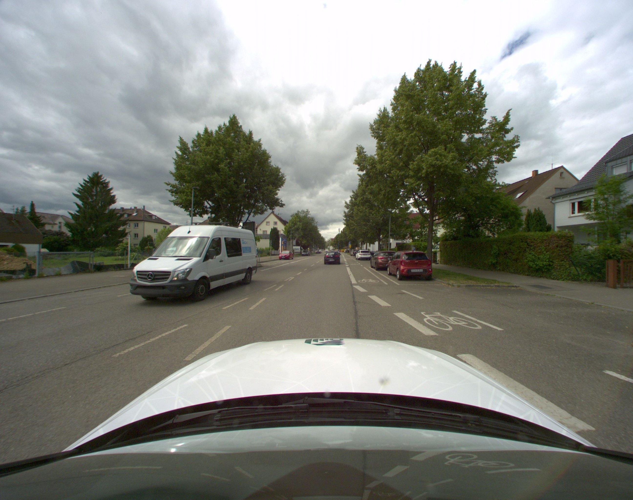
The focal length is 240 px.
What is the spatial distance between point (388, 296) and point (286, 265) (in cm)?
1802

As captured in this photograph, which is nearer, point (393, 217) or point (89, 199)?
point (393, 217)

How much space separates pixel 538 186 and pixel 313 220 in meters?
47.9

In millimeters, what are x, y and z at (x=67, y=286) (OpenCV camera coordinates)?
(-10566, 1574, 9884)

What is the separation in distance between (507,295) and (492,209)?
1037 centimetres

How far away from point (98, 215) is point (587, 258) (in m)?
78.2

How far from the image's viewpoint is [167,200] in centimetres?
1867

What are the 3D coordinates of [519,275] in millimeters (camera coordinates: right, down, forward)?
(9961, 1318, 11897)

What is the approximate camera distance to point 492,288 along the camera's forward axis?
9.15m

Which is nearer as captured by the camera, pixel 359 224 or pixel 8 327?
pixel 8 327

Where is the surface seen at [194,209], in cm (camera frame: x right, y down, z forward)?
(-1010, -311, 1886)

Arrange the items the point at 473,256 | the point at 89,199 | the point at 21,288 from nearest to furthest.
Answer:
1. the point at 21,288
2. the point at 473,256
3. the point at 89,199

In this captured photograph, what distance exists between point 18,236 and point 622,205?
260 ft

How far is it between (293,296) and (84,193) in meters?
74.2

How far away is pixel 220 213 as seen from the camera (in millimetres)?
19212

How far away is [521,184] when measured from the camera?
32.6m

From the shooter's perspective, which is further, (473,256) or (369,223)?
(369,223)

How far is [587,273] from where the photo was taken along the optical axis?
10.2 m

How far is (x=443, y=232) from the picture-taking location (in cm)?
2057

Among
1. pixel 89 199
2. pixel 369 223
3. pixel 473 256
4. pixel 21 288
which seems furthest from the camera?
pixel 89 199

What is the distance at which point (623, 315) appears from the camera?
17.7 feet

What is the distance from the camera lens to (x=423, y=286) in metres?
9.87

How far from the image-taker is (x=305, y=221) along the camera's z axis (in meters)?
63.9
